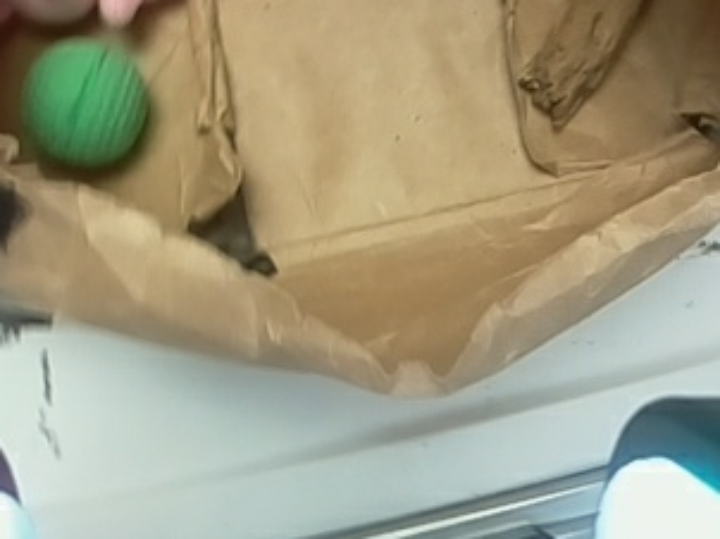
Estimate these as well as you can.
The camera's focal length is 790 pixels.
Where in the image can you see the wood chip? Return JSON.
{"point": [587, 41]}
How far does the point at (280, 187) lie from the point of view of this shot, in centimetres? Return JSON.
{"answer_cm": 27.1}
Any idea how far the point at (48, 513) is from the point at (494, 27), in centimetres? Return JSON.
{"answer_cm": 23.1}
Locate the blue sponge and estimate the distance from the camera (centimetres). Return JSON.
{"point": null, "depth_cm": null}
